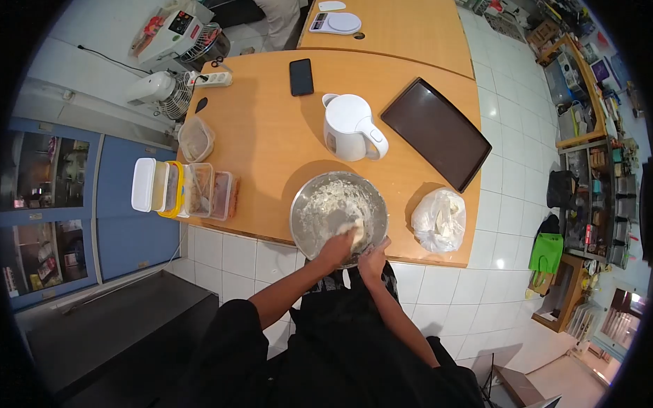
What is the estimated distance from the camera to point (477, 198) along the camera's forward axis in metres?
0.607

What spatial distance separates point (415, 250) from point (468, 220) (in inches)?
8.63

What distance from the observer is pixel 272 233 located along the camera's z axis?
69.1 cm

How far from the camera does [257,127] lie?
2.284 ft

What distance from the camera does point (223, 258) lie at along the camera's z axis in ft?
4.903

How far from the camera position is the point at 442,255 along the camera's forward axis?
0.634m

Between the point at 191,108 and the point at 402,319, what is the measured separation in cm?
103.9

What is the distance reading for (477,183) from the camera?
602 mm

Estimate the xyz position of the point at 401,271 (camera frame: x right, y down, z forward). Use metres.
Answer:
(0.511, 0.457, 1.364)

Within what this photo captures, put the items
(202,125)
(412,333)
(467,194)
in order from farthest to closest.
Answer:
1. (202,125)
2. (467,194)
3. (412,333)

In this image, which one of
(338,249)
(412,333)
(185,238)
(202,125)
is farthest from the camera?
(185,238)

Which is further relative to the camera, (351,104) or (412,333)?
(351,104)

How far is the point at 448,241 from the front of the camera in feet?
1.888

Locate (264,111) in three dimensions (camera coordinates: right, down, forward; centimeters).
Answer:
(-21.6, -32.9, 68.7)

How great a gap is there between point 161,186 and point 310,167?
484mm

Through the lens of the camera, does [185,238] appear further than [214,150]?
Yes

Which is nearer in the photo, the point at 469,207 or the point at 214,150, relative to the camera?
the point at 469,207

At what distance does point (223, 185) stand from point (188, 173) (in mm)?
139

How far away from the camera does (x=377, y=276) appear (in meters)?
0.496

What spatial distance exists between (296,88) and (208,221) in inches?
22.75

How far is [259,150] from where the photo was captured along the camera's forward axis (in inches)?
27.53

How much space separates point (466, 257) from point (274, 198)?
70.3 cm

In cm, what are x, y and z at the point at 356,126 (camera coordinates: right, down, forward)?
(6.5, -17.3, 45.4)
